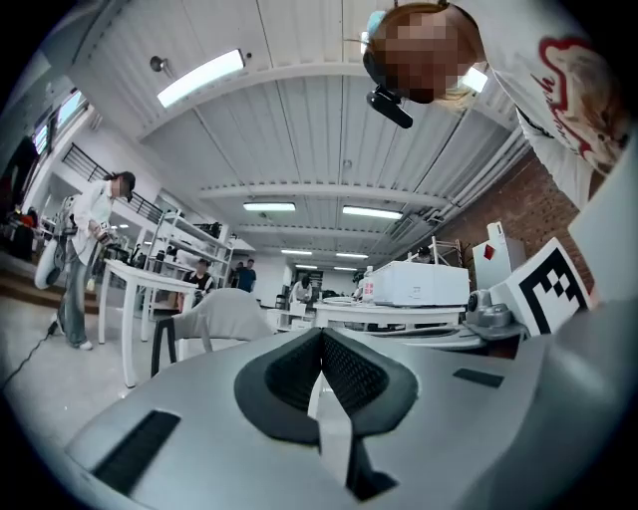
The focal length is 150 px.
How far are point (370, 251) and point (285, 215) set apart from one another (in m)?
3.171

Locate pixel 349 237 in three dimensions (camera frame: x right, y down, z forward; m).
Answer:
(0.976, -0.522, 4.716)

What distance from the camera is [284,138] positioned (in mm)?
1886

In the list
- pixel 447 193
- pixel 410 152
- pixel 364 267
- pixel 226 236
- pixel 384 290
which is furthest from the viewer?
pixel 364 267

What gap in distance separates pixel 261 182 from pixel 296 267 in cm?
372.5

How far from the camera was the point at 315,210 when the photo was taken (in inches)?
148.92

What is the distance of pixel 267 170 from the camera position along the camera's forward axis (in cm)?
254.7

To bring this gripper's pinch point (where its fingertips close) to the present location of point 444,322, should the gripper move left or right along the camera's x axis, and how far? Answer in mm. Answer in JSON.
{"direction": "right", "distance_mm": 630}

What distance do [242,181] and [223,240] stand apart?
7.300ft

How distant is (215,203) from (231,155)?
2017mm

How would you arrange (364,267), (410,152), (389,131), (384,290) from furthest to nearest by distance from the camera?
(364,267) > (410,152) > (389,131) > (384,290)

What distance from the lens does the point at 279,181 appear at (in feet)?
9.282

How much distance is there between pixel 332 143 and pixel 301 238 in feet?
11.745

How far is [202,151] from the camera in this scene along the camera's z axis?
2.001 metres

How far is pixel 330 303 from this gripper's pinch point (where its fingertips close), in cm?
60.4

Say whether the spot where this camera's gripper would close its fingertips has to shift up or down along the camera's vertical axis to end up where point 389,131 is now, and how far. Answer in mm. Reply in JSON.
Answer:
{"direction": "up", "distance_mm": 1709}

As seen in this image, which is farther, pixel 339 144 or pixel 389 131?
pixel 339 144

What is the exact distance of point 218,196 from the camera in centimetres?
303.9

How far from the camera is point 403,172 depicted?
88.03 inches

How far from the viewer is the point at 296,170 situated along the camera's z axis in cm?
251.8

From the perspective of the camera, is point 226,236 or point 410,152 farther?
point 226,236

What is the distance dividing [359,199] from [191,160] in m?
3.603

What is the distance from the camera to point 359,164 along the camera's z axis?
88.54 inches

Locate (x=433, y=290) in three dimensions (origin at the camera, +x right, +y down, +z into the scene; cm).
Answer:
(66.6, 21.3, 74.2)

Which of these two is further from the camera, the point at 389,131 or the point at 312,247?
the point at 312,247

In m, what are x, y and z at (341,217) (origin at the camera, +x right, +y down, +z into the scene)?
(0.612, -0.984, 3.977)

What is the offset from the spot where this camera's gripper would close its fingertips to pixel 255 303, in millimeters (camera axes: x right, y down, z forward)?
(-357, 221, 665)
